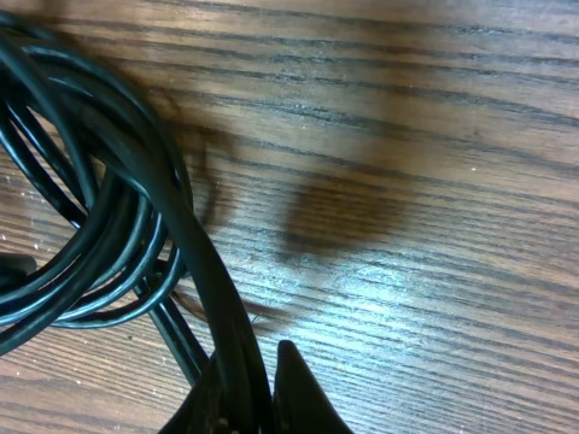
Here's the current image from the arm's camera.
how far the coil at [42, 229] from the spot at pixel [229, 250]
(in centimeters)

6.8

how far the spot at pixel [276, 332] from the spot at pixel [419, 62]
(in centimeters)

8.7

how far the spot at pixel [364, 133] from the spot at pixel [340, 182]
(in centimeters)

1.4

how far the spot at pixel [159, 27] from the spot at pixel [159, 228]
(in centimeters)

5.1

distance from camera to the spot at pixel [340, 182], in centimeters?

10.1

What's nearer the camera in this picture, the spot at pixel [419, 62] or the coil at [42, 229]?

spot at pixel [419, 62]

